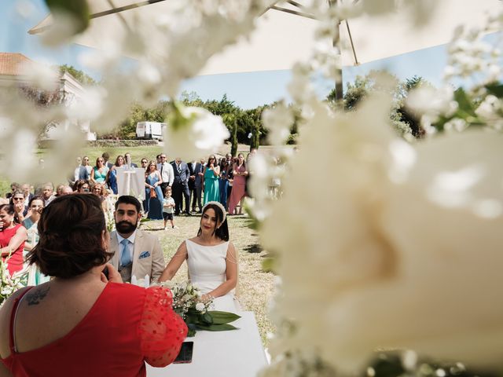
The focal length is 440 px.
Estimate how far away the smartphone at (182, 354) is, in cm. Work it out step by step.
Edges: (184, 341), (184, 363)
Actual size across the view ~ 12.3 cm
Apparent size = 363 - 341 = 22 px
Distance from the camera = focal length * actual size / apparent size = 440 * 12.3 / 22 = 246.0 cm
